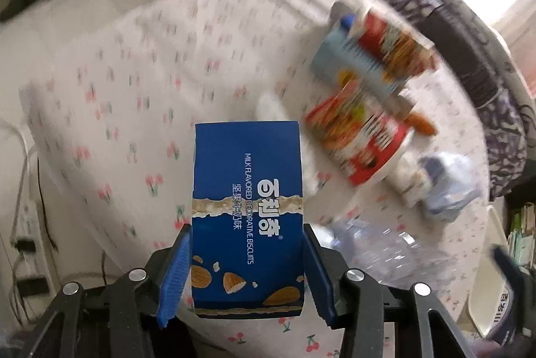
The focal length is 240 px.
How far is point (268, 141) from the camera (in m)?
0.12
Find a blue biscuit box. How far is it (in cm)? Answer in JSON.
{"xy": [247, 213], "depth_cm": 10.8}
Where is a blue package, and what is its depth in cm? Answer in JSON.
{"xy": [248, 273], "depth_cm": 10.2}
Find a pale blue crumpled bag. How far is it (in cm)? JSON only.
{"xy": [448, 186], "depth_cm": 18.3}
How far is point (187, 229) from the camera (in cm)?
10.7
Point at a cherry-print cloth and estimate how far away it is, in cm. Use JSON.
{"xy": [125, 113], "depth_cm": 19.0}
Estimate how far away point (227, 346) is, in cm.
15.2
